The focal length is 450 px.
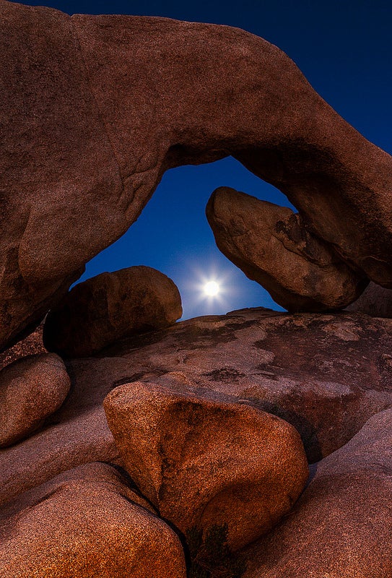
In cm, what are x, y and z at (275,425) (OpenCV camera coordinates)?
(49, 85, 279)

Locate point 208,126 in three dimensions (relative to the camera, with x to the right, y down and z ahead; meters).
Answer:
(0.15, -1.82, 5.05)

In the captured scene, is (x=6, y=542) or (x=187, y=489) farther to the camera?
(x=187, y=489)

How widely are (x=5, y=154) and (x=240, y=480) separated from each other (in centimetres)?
317

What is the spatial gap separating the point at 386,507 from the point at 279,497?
60cm

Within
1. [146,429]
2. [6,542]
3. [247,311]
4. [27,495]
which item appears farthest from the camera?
[247,311]

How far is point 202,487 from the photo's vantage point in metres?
2.54

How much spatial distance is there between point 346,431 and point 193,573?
8.25ft

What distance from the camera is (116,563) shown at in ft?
6.65

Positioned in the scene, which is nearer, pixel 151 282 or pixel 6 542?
pixel 6 542

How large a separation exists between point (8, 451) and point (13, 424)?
23 cm

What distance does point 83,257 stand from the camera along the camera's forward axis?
428 cm

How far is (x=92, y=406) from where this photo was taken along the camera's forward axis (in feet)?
14.5

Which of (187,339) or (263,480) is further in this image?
(187,339)

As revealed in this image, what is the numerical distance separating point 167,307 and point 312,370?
2.37m

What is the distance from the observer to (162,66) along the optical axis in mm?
4711

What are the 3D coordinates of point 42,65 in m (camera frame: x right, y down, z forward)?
(-1.41, -2.05, 4.15)

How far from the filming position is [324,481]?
10.1 ft

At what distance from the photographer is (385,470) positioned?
3029 mm

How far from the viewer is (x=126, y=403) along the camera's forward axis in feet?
8.28

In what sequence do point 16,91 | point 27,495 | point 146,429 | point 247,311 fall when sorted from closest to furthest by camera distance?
point 146,429 < point 27,495 < point 16,91 < point 247,311

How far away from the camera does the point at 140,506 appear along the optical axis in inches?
93.3

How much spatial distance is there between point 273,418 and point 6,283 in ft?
8.58
